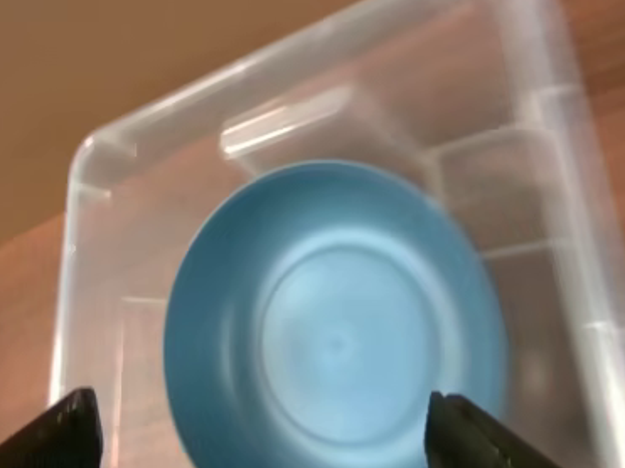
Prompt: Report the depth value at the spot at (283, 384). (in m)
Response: about 0.332 m

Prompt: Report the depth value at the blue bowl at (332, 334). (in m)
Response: about 0.326 m

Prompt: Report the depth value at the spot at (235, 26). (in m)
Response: about 0.353 m

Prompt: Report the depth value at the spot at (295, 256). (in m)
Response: about 0.330 m

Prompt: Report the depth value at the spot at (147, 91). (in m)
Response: about 0.403 m

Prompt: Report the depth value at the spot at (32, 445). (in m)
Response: about 0.069 m

